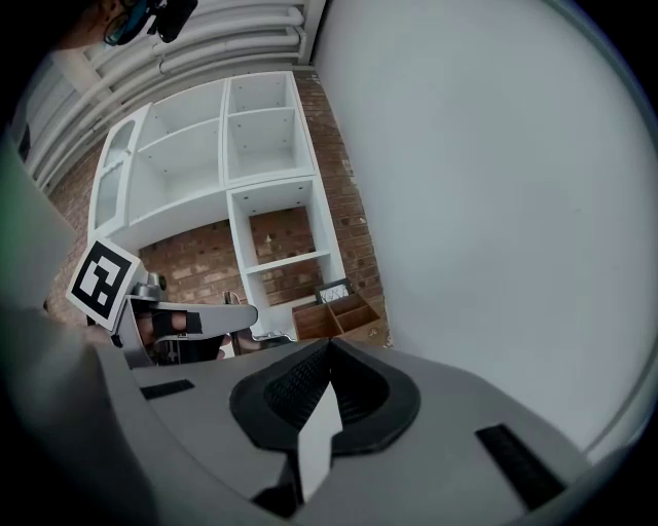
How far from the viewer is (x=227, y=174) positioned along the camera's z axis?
0.39 m

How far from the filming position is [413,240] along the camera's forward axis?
0.57 metres

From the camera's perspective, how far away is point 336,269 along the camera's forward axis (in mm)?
477

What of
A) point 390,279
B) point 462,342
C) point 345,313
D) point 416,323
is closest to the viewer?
point 345,313

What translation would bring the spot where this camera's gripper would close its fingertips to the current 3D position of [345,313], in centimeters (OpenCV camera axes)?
(4.4, 7.2, 26.1)

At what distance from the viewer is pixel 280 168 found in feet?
2.20

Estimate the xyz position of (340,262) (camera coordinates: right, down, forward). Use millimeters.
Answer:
(32, -1, 481)

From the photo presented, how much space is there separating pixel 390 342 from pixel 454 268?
681mm

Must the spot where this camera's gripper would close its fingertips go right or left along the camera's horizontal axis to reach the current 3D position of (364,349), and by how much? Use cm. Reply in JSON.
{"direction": "right", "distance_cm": 2.8}

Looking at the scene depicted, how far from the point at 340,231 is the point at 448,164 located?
22.45 inches

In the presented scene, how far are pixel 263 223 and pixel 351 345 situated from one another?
29.50 inches

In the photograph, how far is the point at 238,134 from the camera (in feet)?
1.58

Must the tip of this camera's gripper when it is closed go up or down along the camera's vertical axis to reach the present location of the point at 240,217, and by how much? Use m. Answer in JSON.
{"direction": "up", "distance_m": 0.206}

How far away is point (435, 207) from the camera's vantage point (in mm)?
436

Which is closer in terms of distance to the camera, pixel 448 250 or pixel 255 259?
pixel 448 250

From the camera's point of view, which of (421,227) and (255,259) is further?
(255,259)

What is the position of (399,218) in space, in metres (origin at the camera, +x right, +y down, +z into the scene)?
(0.292, -0.189, 0.615)

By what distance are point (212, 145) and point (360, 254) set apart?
90.1 centimetres

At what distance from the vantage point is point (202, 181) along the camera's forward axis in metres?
0.57

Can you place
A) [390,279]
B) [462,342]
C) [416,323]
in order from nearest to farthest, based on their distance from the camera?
[462,342]
[416,323]
[390,279]

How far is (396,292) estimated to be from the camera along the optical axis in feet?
2.50

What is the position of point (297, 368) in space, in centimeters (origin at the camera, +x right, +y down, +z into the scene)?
(-1.7, 5.4, 6.9)

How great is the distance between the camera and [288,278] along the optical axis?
0.74 m

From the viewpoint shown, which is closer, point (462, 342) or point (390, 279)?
point (462, 342)

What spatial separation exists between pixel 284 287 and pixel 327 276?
0.26m

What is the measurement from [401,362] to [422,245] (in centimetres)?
57.4

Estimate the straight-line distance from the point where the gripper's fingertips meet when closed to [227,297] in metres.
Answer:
0.13
